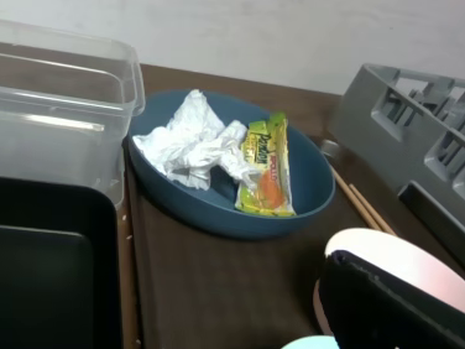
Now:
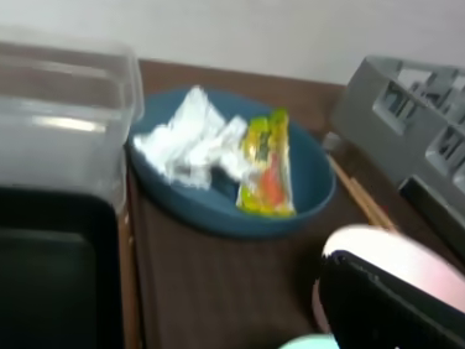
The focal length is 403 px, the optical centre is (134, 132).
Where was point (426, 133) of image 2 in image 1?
[424, 140]
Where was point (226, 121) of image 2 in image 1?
[226, 124]
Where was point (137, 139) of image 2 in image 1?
[136, 138]
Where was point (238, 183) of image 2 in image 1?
[237, 184]
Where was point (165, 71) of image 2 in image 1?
[164, 75]
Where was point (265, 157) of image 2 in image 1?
[264, 160]
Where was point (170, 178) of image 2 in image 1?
[168, 177]
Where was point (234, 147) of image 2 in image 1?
[233, 149]
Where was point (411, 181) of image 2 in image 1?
[410, 187]
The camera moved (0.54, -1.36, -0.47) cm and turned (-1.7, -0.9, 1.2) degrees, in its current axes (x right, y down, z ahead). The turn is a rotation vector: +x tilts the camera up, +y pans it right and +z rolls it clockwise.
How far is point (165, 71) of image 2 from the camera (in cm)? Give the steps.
Match in image 1: (164, 75)
Lens distortion: small
Without the rotation = (164, 75) rotated by (1.7, 0.9, -1.2) degrees = (169, 62)
Parallax in y = 62 − 71 = -9 px, too small to triangulate
Depth by eye ≈ 61.8 cm
